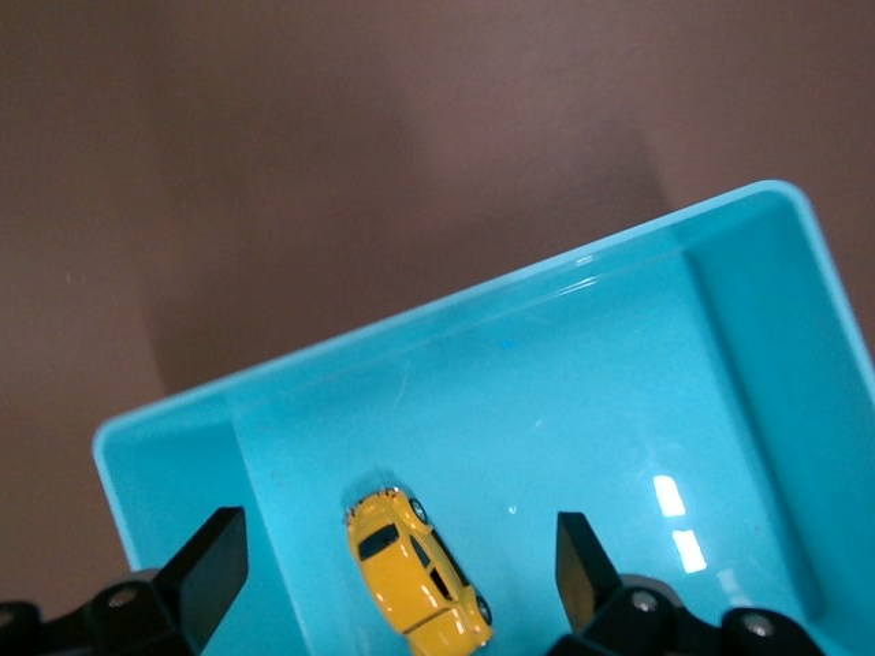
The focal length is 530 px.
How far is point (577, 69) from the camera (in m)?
0.312
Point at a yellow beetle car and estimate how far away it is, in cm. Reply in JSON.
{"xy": [424, 595], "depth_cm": 28.7}
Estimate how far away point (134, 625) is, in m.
0.098
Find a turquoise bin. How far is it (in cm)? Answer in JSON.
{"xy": [666, 381], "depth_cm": 30.4}
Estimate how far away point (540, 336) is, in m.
0.314
